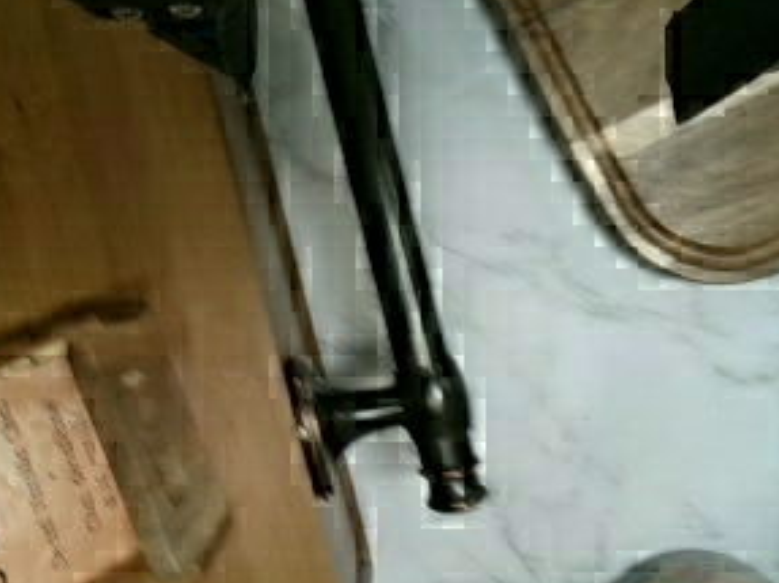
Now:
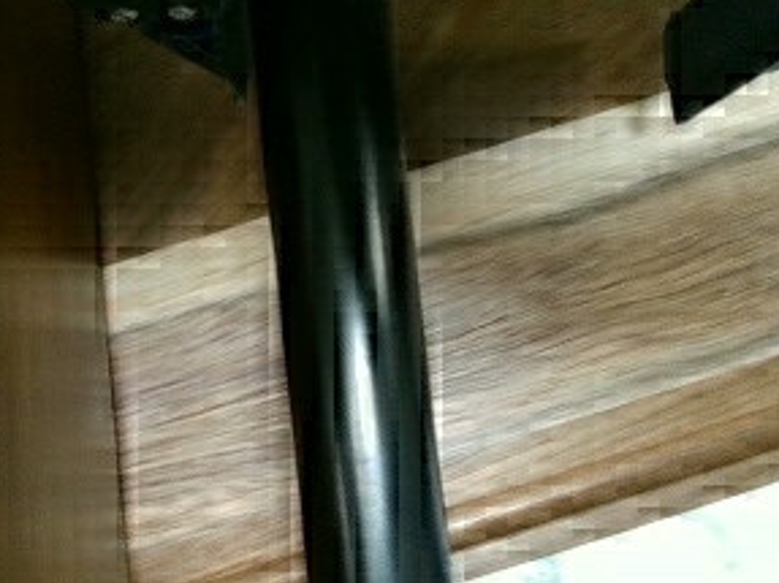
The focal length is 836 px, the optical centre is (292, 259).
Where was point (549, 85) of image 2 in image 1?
out of view
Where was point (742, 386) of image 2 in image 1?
out of view
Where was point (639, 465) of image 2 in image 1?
out of view
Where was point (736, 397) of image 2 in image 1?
out of view
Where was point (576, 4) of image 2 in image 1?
out of view
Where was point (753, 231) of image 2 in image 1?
out of view
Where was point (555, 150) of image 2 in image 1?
out of view
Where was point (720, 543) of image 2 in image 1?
out of view
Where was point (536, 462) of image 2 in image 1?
out of view
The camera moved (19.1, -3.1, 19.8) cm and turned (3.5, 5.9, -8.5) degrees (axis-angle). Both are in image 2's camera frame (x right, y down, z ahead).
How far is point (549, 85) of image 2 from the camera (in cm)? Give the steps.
In image 1: out of view, so can't triangulate
Depth by eye ≈ 18.9 cm
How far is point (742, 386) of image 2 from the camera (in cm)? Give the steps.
In image 1: out of view, so can't triangulate
Depth by eye ≈ 19.0 cm
